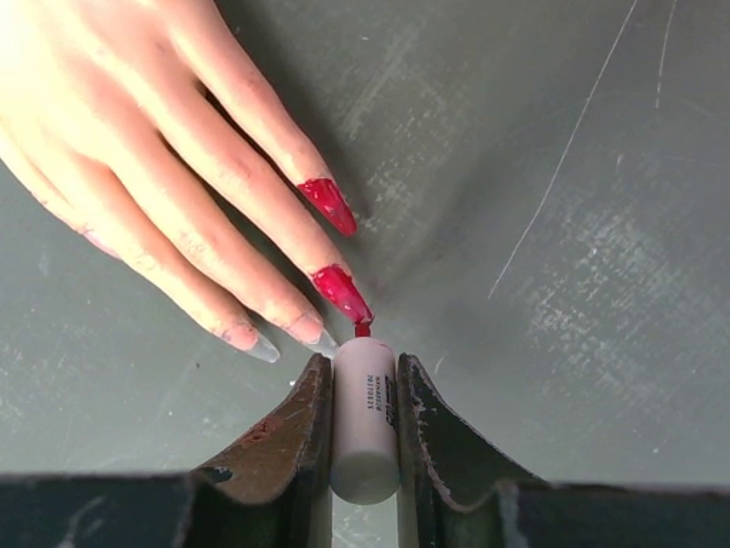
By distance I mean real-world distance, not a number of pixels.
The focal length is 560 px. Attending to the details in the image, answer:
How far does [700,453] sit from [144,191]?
19.3cm

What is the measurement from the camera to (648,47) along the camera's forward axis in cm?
14.9

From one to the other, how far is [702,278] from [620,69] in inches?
2.62

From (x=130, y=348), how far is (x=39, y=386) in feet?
0.161

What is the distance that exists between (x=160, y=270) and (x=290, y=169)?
0.053 meters

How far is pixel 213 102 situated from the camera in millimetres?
160

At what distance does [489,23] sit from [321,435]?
0.122 m

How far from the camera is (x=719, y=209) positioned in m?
0.157

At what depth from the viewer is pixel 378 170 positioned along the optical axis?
17.4 cm

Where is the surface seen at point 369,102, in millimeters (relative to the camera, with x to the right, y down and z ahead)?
(2, -51, 169)

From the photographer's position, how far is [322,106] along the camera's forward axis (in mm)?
172

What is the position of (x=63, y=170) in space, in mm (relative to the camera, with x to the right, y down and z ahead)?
(-85, -29, 160)

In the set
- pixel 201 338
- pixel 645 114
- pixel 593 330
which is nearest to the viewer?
pixel 645 114

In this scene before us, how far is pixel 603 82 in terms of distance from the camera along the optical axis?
0.154 m

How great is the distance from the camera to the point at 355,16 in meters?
0.163

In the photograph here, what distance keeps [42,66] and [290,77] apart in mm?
65

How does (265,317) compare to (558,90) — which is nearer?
(558,90)

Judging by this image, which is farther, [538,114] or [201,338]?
[201,338]

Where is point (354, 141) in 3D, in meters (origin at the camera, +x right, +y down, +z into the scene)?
(-0.003, -0.040, 0.173)

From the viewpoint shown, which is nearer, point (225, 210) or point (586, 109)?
point (586, 109)

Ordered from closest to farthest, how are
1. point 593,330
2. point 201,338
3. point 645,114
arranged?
point 645,114 < point 593,330 < point 201,338

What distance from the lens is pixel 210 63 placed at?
5.82 inches

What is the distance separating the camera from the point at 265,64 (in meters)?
0.171
